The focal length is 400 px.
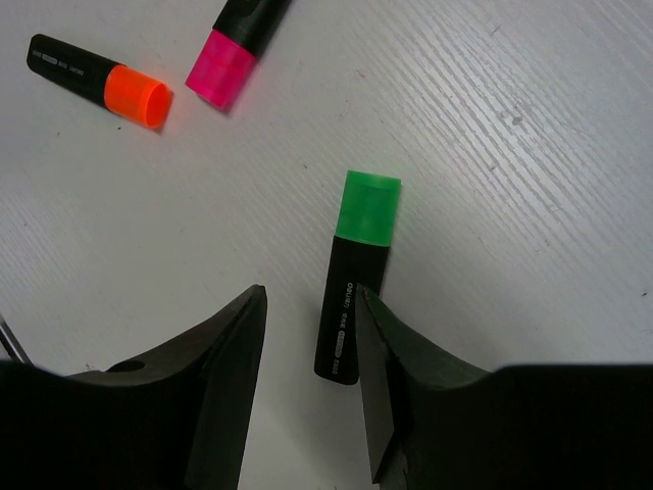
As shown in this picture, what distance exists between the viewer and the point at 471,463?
4.2 cm

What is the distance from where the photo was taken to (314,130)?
0.205 m

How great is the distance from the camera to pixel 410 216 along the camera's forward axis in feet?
0.636

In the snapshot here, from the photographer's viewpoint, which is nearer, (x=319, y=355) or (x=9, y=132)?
(x=319, y=355)

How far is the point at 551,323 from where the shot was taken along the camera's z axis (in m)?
0.178

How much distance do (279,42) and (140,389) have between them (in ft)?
0.659

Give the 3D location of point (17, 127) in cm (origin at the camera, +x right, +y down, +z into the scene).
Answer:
(-21.2, -8.5, 27.2)

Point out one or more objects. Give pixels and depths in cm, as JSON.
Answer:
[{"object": "green cap", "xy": [368, 208], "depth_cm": 18.7}]

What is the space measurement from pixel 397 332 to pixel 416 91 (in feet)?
0.434

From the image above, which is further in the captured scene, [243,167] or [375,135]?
[243,167]

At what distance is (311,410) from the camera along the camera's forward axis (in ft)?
0.722

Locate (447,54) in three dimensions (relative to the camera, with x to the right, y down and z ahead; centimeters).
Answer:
(5.5, -9.0, 18.2)

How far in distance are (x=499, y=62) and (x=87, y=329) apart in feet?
0.951

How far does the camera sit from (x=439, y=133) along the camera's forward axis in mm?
186

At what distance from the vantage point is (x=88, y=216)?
25.9 cm

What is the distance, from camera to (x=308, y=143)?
0.679 feet

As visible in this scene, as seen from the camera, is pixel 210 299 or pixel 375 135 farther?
pixel 210 299

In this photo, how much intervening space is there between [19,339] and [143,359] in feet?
0.930
